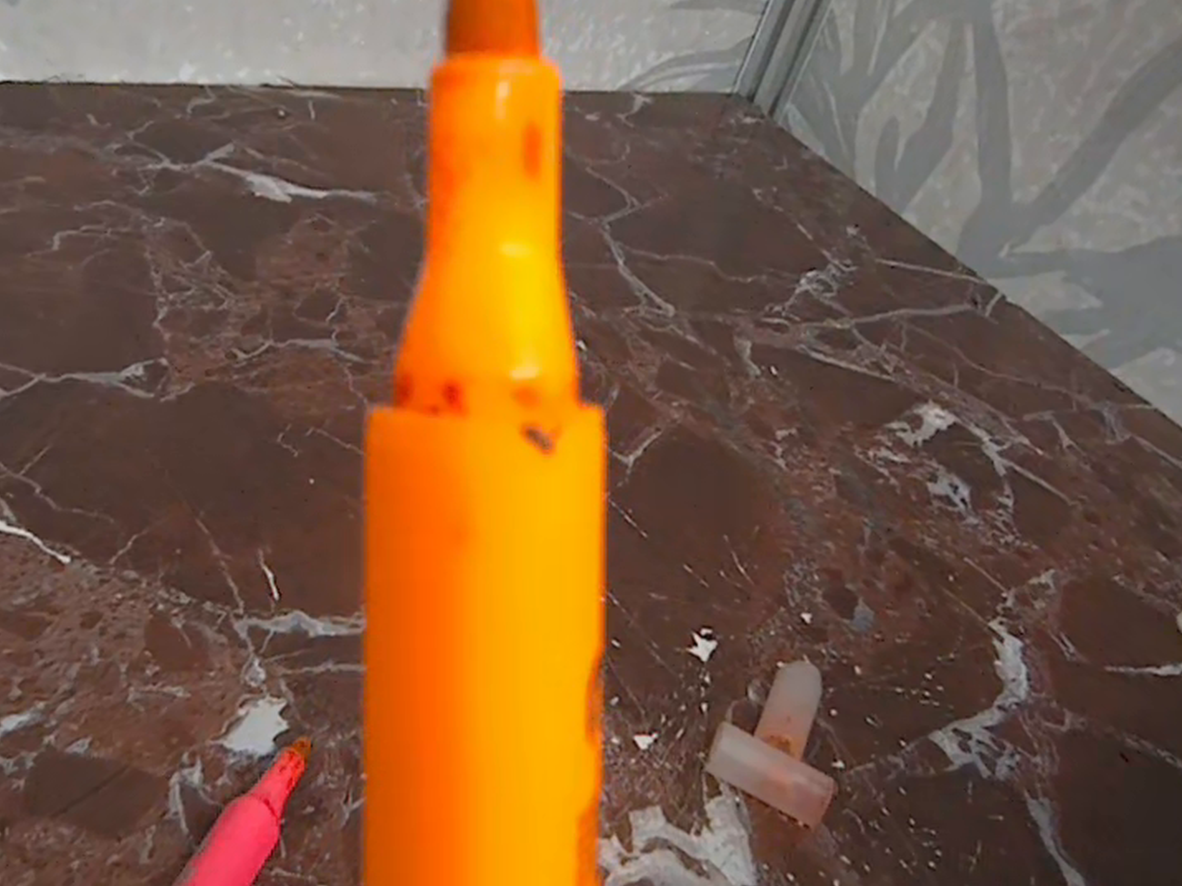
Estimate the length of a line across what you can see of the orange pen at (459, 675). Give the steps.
True span ~ 1.4 cm
Edges: (364, 674), (597, 677)
Apparent span = sqrt((597 - 364)**2 + (677 - 674)**2) = 233 px
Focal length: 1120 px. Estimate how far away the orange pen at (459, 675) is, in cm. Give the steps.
Depth = focal length * true span / apparent span = 1120 * 1.4 / 233 = 6.7 cm
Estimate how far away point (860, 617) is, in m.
0.421
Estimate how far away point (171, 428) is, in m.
0.390
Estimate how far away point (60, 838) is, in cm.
27.0
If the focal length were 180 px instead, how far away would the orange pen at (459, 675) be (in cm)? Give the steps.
Depth = focal length * true span / apparent span = 180 * 1.4 / 233 = 1.1 cm
